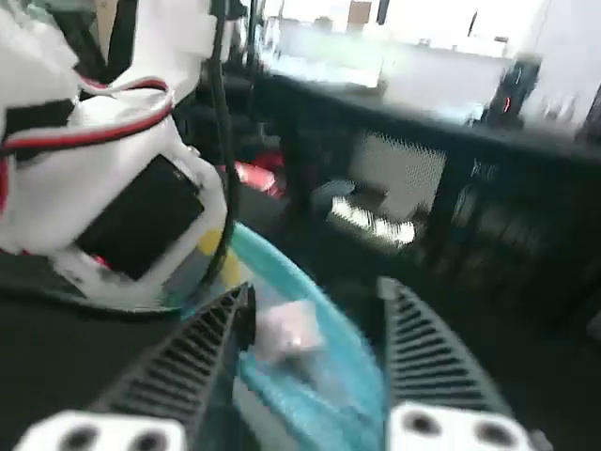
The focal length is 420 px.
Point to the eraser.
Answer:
(286, 328)

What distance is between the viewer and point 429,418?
0.076 metres

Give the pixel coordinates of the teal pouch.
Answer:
(310, 376)

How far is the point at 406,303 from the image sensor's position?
0.106 meters

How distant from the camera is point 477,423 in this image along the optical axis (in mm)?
75

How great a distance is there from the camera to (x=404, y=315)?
103mm

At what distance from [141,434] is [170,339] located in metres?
0.027

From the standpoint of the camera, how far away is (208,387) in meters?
0.088

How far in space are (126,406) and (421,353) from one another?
0.197ft

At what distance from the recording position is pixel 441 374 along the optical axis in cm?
8.8

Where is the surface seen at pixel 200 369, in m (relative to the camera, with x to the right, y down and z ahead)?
(-0.024, 0.031, 0.091)

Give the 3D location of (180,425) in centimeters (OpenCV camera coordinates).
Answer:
(-2.4, 3.6, 7.6)

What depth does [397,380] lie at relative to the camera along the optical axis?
0.087 m

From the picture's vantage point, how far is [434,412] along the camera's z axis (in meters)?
0.076
